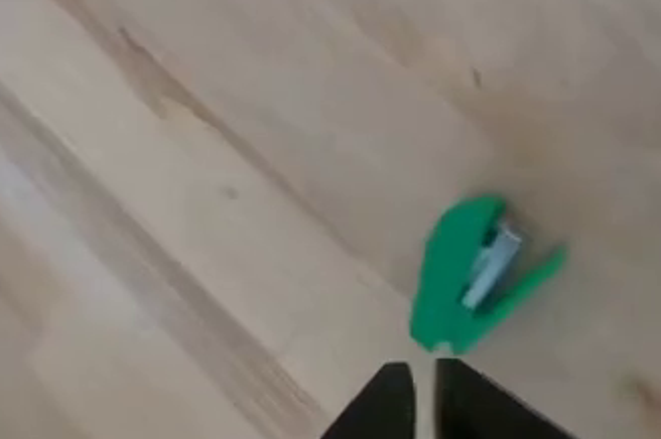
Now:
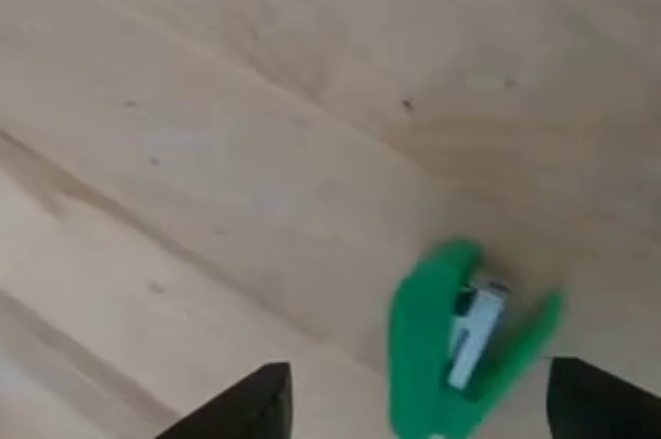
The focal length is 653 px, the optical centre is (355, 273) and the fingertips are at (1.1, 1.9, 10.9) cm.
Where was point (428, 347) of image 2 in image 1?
[451, 271]
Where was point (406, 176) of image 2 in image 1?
[463, 133]
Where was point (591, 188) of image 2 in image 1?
[606, 167]
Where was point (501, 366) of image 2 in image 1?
[506, 296]
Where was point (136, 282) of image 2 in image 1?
[212, 184]
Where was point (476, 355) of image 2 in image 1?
[490, 282]
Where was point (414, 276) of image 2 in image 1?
[450, 215]
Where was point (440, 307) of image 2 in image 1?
[469, 239]
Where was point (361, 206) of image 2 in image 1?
[421, 151]
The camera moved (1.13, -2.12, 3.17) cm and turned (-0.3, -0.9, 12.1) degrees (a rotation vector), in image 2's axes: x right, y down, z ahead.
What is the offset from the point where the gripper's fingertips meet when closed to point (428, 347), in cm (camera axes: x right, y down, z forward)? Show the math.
Match in image 1: (451, 271)
Lens distortion: small
Corrected for the turn = (451, 271) rotated by (0.3, 0.9, -12.1) degrees = (459, 246)
Parallax in y = 246 - 347 = -101 px
Pixels from centre = 246 - 273 = -27 px
Depth = (focal length * move down - pixels from centre * move ahead) / parallax = (653 * (-2.12) - (-27) * 3.17) / (-101) = (-1384.36 - (-85.59)) / (-101) = -1298.77 / (-101) = 12.9 cm
Right of the camera = (x - centre x) * depth / focal length = (428 - 355) * 12.9 / 653 = 1.4 cm
Down from the camera = (y - centre y) * depth / focal length = (347 - 273) * 12.9 / 653 = 1.5 cm
From the fingertips = (right, down, depth) - fingertips = (1.4, 1.5, 12.9) - (1.1, 1.9, 10.9) = (0.3, -0.4, 2.0) cm
Between the fingers? no
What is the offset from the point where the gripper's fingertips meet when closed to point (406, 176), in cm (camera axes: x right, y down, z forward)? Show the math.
Match in image 1: (463, 133)
Lens distortion: small
Corrected for the turn = (463, 133) rotated by (0.3, 0.9, -12.1) degrees = (441, 108)
Parallax in y = 108 - 176 = -68 px
Pixels from centre = 108 - 273 = -165 px
Depth = (focal length * move down - pixels from centre * move ahead) / parallax = (653 * (-2.12) - (-165) * 3.17) / (-68) = (-1384.36 - (-523.05)) / (-68) = -861.31 / (-68) = 12.7 cm
Right of the camera = (x - centre x) * depth / focal length = (406 - 355) * 12.7 / 653 = 1.0 cm
Down from the camera = (y - centre y) * depth / focal length = (176 - 273) * 12.7 / 653 = -1.9 cm
From the fingertips = (right, down, depth) - fingertips = (1.0, -1.9, 12.7) - (1.1, 1.9, 10.9) = (-0.1, -3.8, 1.8) cm
Between the fingers? no
